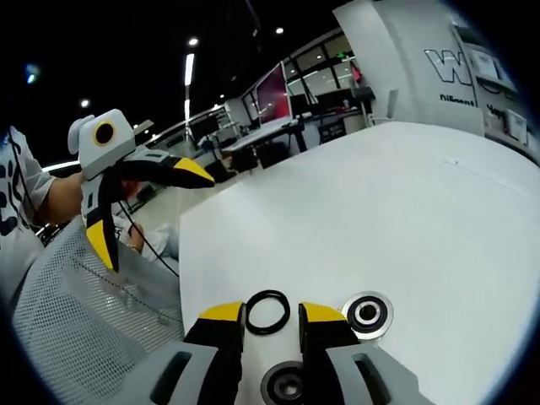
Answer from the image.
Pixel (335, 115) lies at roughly 1656 millimeters from the camera.
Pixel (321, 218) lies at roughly 254 millimeters from the camera.
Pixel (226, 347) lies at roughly 62 millimeters from the camera.
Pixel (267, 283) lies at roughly 187 millimeters from the camera.
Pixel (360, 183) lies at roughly 303 millimeters from the camera.
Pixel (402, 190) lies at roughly 241 millimeters from the camera.
